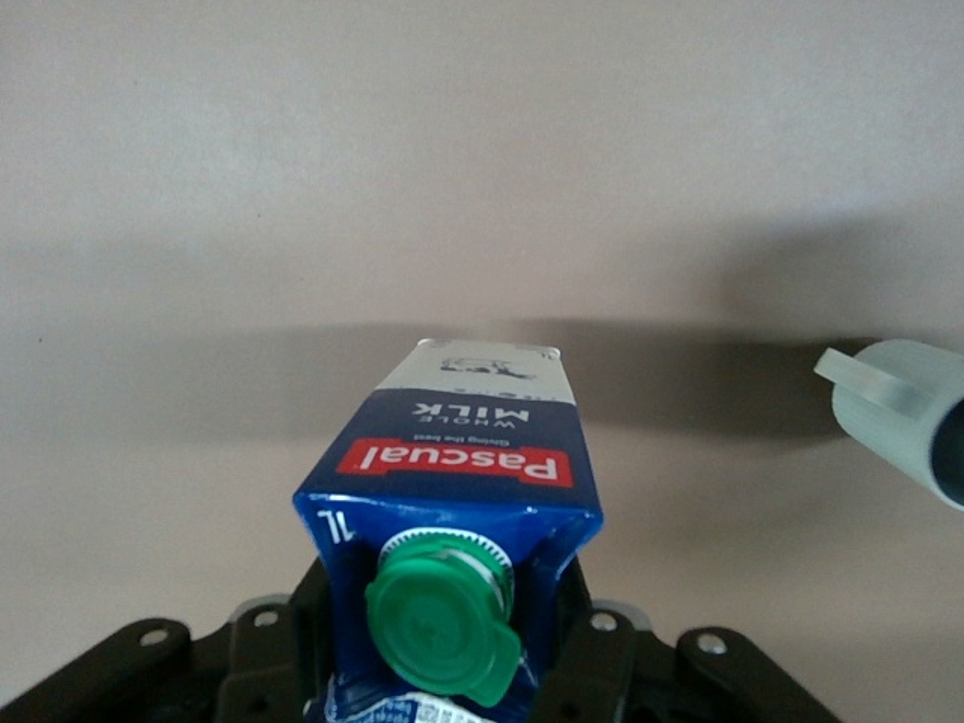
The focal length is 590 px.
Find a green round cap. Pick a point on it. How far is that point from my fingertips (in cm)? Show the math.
Where the fingertips would meet: at (450, 588), depth ≈ 16.4 cm
Green round cap: at (440, 594), depth ≈ 12.1 cm
Forward = object depth − fingertip depth = 12.1 − 16.4 = -4.3 cm
Right of the fingertips ≈ 0.1 cm
Down from the fingertips ≈ -1.5 cm
Straight-line distance = √(forward² + right² + down²) = √((-4.3)² + 0.1² + (-1.5)²) = 4.6 cm
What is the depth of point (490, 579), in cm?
12.5
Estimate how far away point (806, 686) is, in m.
0.504
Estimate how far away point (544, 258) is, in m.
0.407
